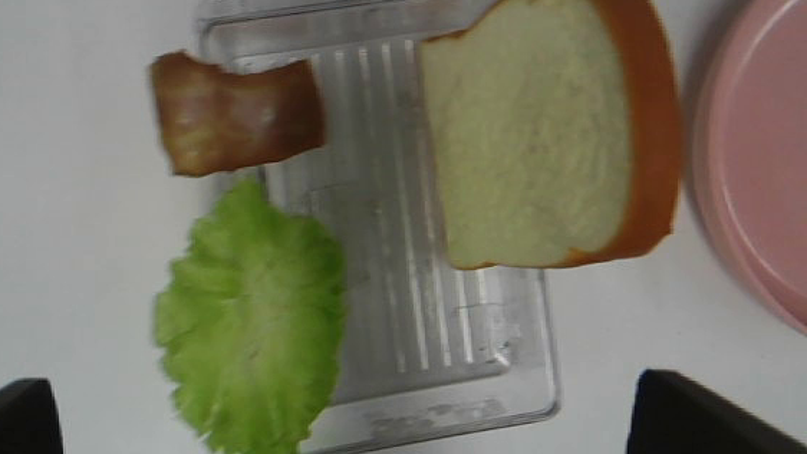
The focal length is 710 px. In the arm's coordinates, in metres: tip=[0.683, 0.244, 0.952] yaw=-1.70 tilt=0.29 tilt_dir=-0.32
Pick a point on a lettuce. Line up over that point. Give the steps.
Lettuce: at (250, 309)
Going straight down, the gripper lands at: (311, 269)
Gap right in the image: about -0.026 m
Gap up in the image: about -0.011 m
Image right, in the arm's axes = (cos(yaw), sin(yaw)) = (cos(-1.70), sin(-1.70)) = (-0.129, -0.992)
Image up, in the arm's axes = (-sin(yaw), cos(yaw)) = (0.992, -0.129)
Move = gap right * image right + gap up * image up = -0.026 * (-0.129, -0.992) + (-0.011) * (0.992, -0.129) = (-0.008, 0.027) m
Target = tip + move = (0.683, 0.244) + (-0.008, 0.027) = (0.675, 0.271) m
Distance to move = sqrt((-0.008)^2 + 0.027^2) = 0.028 m
Lined up to begin with (within 0.02 m)? 0.028 >= 0.02, so no
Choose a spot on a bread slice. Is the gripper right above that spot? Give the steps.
Bread slice: at (553, 104)
Going straight down, the gripper lands at: (311, 269)
Gap right in the image: about 0.078 m
Gap up in the image: about 0.069 m
Image right, in the arm's axes = (cos(yaw), sin(yaw)) = (cos(-1.70), sin(-1.70)) = (-0.129, -0.992)
Image up, in the arm's axes = (-sin(yaw), cos(yaw)) = (0.992, -0.129)
Move = gap right * image right + gap up * image up = 0.078 * (-0.129, -0.992) + 0.069 * (0.992, -0.129) = (0.058, -0.086) m
Target = tip + move = (0.683, 0.244) + (0.058, -0.086) = (0.741, 0.158) m
Distance to move = sqrt(0.058^2 + (-0.086)^2) = 0.104 m
Lined up (within 0.02 m)? 0.104 >= 0.02, so no
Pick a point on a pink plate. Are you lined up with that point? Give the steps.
Pink plate: at (751, 130)
Going straight down, the gripper lands at: (311, 269)
Gap right in the image: about 0.211 m
Gap up in the image: about 0.069 m
Image right, in the arm's axes = (cos(yaw), sin(yaw)) = (cos(-1.70), sin(-1.70)) = (-0.129, -0.992)
Image up, in the arm's axes = (-sin(yaw), cos(yaw)) = (0.992, -0.129)
Move = gap right * image right + gap up * image up = 0.211 * (-0.129, -0.992) + 0.069 * (0.992, -0.129) = (0.041, -0.218) m
Target = tip + move = (0.683, 0.244) + (0.041, -0.218) = (0.724, 0.026) m
Distance to move = sqrt(0.041^2 + (-0.218)^2) = 0.222 m
Lined up (within 0.02 m)? 0.222 >= 0.02, so no
